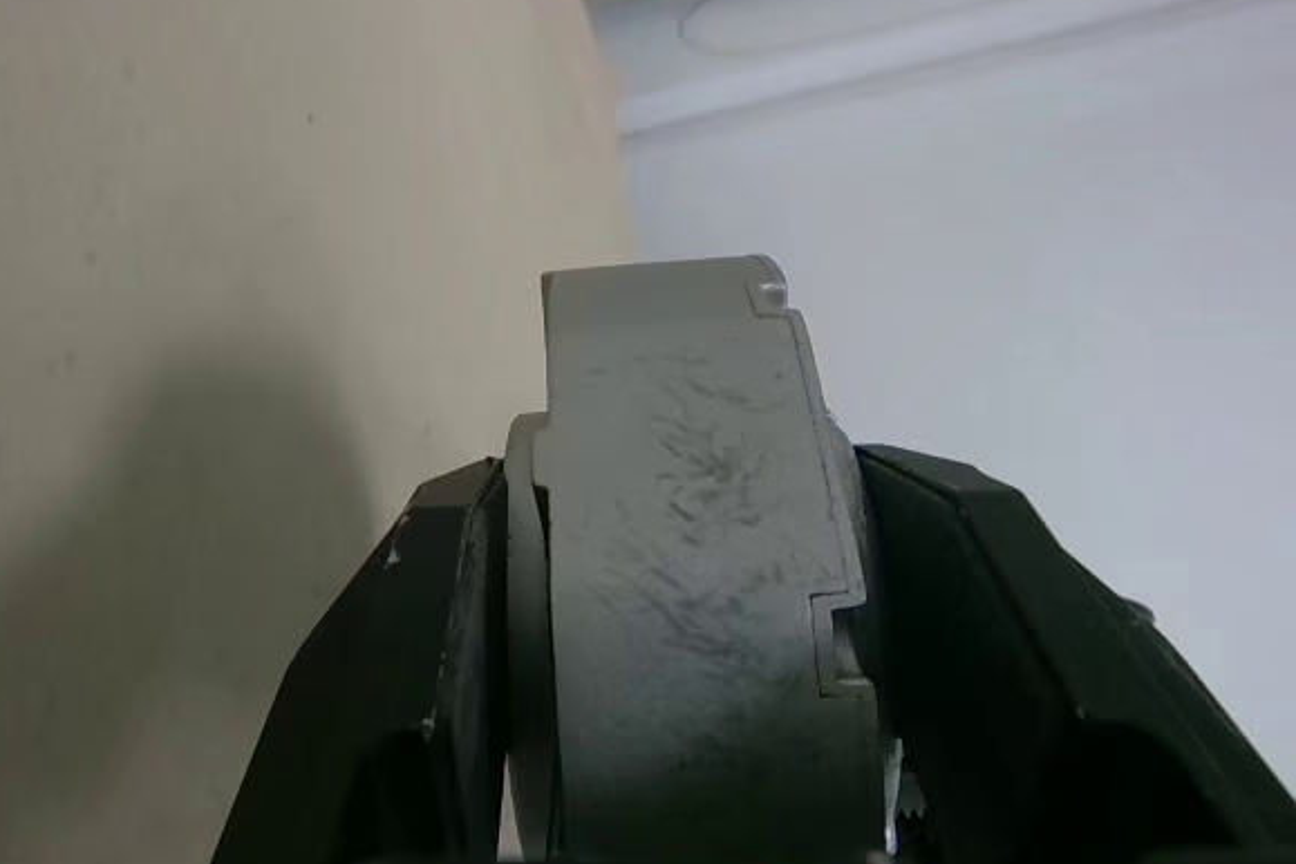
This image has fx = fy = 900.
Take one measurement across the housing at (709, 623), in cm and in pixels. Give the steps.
True size ≈ 5.9 cm
Endpoints: (692, 262), (721, 846)
Apparent size = √((721 - 692)² + (846 - 262)²) = 585 px
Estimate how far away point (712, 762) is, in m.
0.072
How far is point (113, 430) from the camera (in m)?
0.116
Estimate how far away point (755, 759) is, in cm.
7.2
